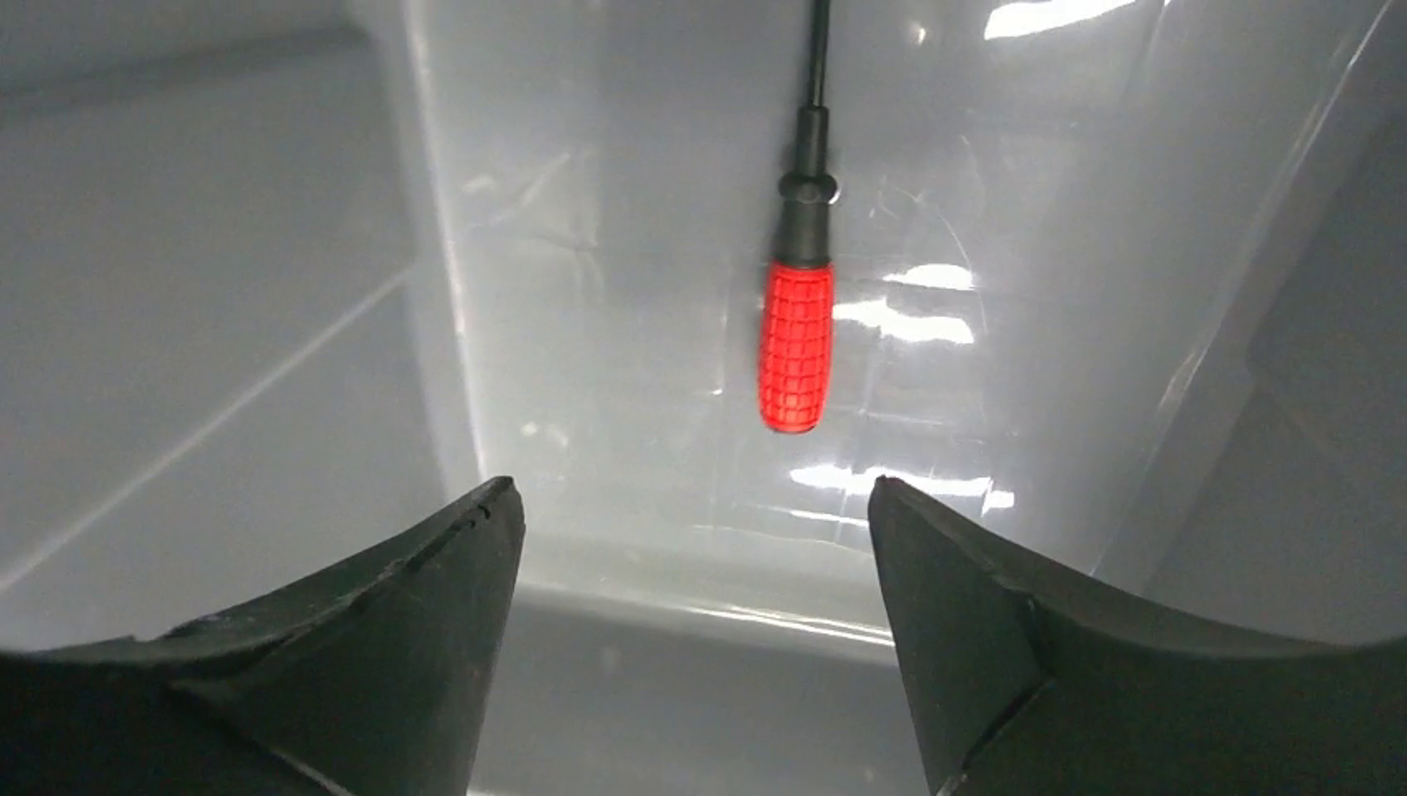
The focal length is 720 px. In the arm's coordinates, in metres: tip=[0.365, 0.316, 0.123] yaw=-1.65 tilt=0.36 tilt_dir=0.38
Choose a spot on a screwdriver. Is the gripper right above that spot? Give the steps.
Screwdriver: pixel (793, 364)
Where the gripper would land: (754, 294)
Error right in the picture ≈ 0.015 m
Error up in the picture ≈ -0.013 m
Picture right, in the arm's axes = (cos(yaw), sin(yaw)) = (cos(-1.65), sin(-1.65)) = (-0.079, -0.997)
Picture up, in the arm's axes = (-sin(yaw), cos(yaw)) = (0.997, -0.079)
Move = error right * picture right + error up * picture up = 0.015 * (-0.079, -0.997) + (-0.013) * (0.997, -0.079) = (-0.014, -0.014) m
Target = tip + move = (0.365, 0.316) + (-0.014, -0.014) = (0.351, 0.302) m
Length of the move = sqrt((-0.014)^2 + (-0.014)^2) = 0.01980 m
Lined up (within 0.02 m)? 0.01980 < 0.02, so yes
